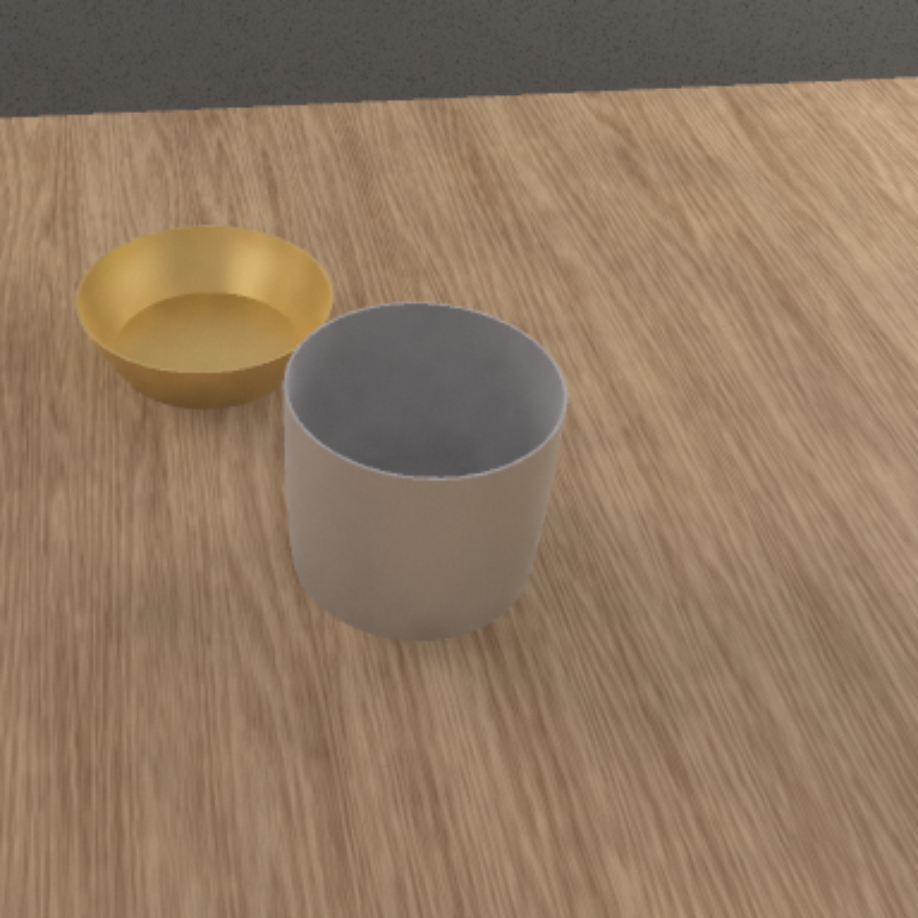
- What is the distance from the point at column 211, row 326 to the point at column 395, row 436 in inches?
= 5
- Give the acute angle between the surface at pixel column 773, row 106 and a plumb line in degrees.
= 90
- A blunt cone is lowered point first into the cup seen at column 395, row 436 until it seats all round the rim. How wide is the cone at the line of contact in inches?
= 4
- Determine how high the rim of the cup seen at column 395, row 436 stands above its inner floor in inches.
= 3
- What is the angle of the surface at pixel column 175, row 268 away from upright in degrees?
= 27
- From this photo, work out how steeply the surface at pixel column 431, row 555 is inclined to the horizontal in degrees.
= 89
